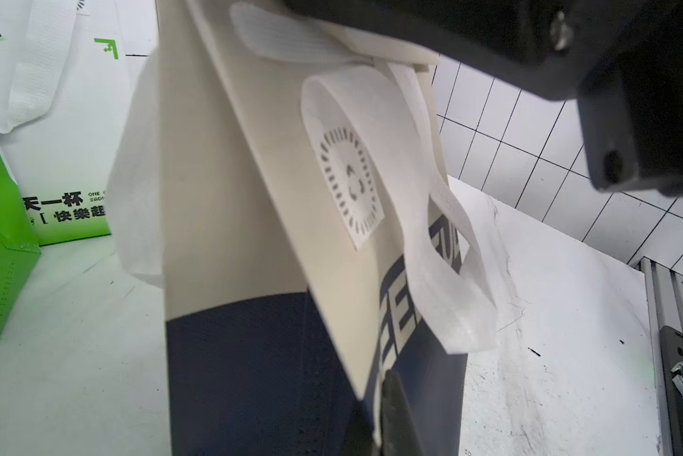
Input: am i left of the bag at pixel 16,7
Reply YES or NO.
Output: NO.
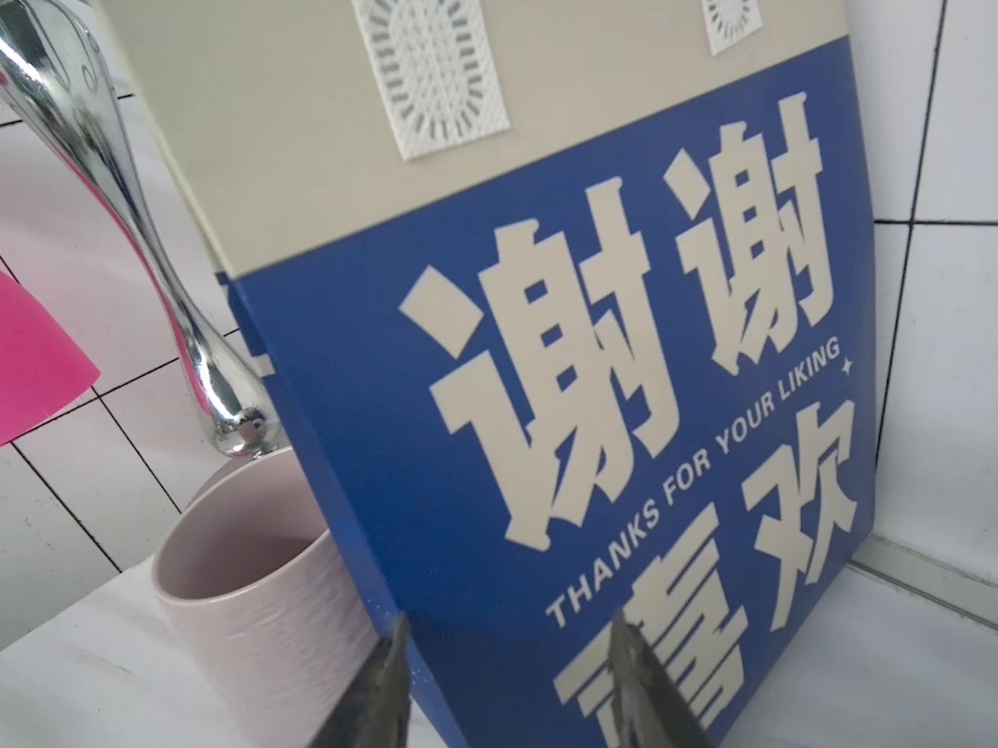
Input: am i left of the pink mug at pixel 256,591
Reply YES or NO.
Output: NO.
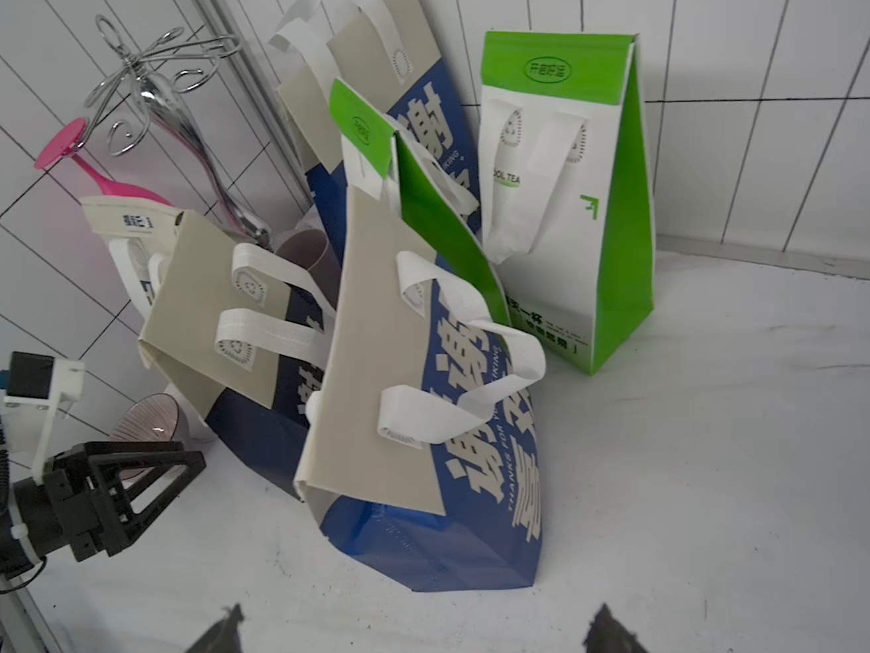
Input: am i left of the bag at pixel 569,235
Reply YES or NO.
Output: YES.
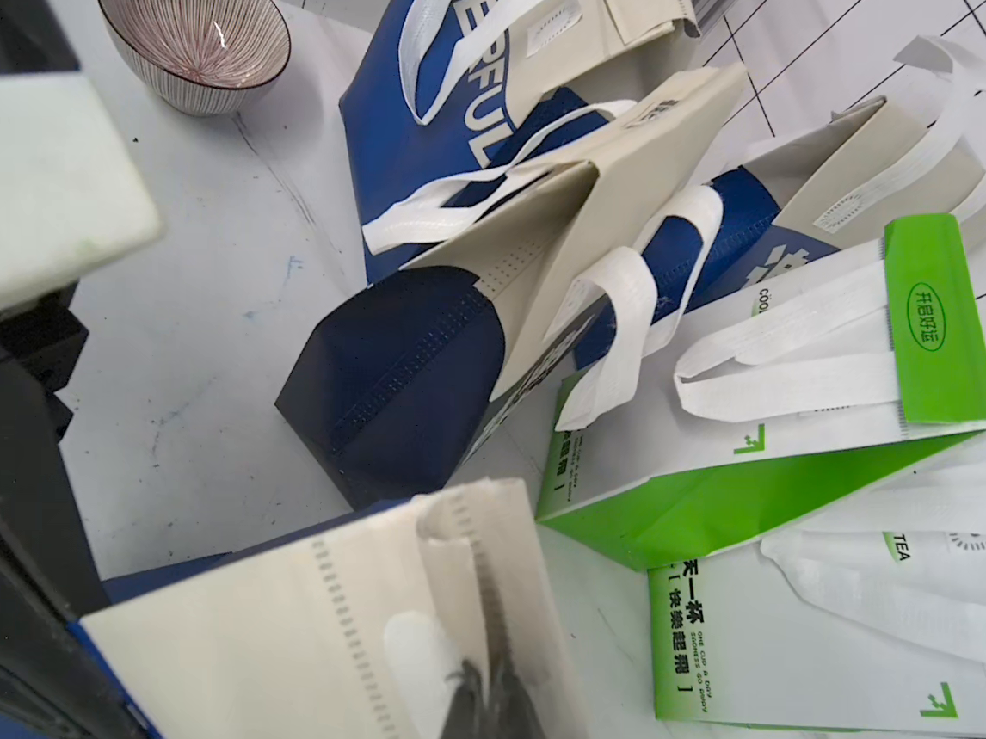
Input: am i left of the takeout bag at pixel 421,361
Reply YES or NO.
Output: NO.
